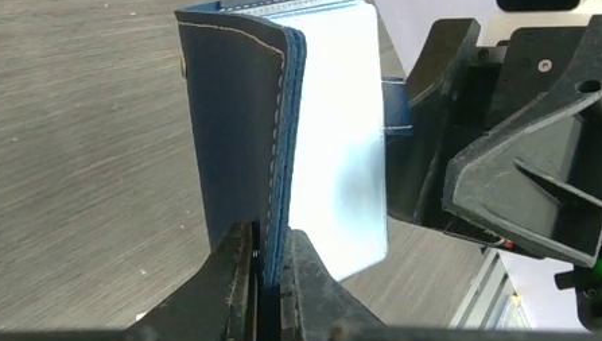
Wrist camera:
nearer the camera? the surface at [525, 182] or the surface at [536, 39]
Answer:
The surface at [525, 182].
the camera and the surface at [197, 23] less than 6.7 inches apart? Answer yes or no.
Answer:
Yes.
I want to know how far the surface at [173, 19] is from the camera. (Unit: inches)
Answer:
16.6 inches.
Can you see whether the surface at [539, 22] or the surface at [317, 61] is farther from the camera?
Answer:
The surface at [539, 22].
Give the depth of the surface at [65, 307] relative to the camera. (Unit: inches)
Answer:
11.4 inches.
what's the real distance the surface at [317, 61] to the surface at [525, 182]
(Unit: inches)
Answer:
3.3 inches.
The surface at [539, 22] is how far from the surface at [173, 19]? (Unit: inches)
Answer:
9.9 inches.
